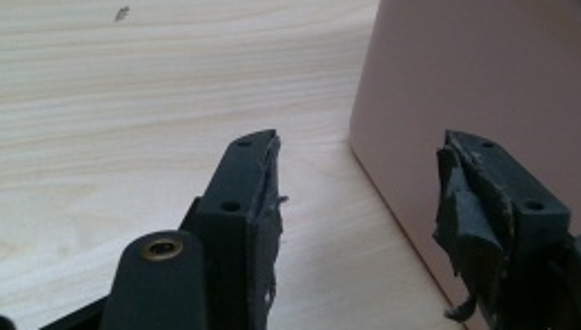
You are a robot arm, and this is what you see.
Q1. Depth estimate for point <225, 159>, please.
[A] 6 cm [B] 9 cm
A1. [B]

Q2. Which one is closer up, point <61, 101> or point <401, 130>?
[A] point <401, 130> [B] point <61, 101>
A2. [A]

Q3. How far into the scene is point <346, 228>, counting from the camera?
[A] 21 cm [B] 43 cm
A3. [A]

